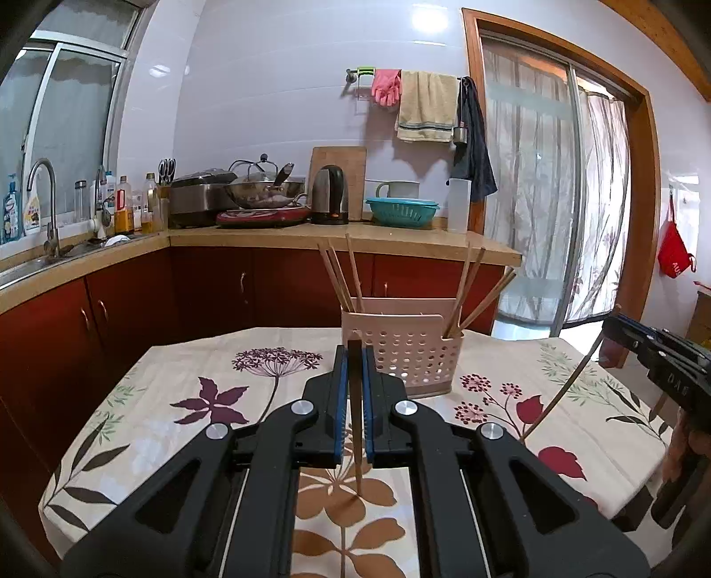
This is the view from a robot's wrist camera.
Input: How far are the spot at pixel column 306, row 202 and the spot at pixel column 443, row 126 from each other?
A. 1263 millimeters
B. 2280 millimeters
C. 699 millimeters
D. 387 millimeters
Output: C
Input: camera to the spot at pixel column 181, row 253 longer than camera to the spot at pixel column 295, row 100?
A. No
B. Yes
Output: A
Input: What's the distance from my viewpoint to the spot at pixel column 312, row 217?
A. 1037 millimeters
B. 661 millimeters
Output: A
Input: What depth does the camera see the spot at pixel column 443, row 126 at?
A. 3254 millimeters
B. 1814 millimeters
C. 1011 millimeters
D. 563 millimeters
Output: C
Input: what depth is the spot at pixel column 352, row 61 at
A. 1021 millimeters
B. 1869 millimeters
Output: A
Input: In this picture, how far from the camera is the spot at pixel column 543, row 127?
A. 1735 millimeters
B. 4001 millimeters
C. 1142 millimeters
D. 2634 millimeters
Output: C
Input: What distance is the spot at pixel column 306, row 202 from the camera at?
A. 2461 millimeters
B. 1669 millimeters
C. 1132 millimeters
D. 768 millimeters
Output: C
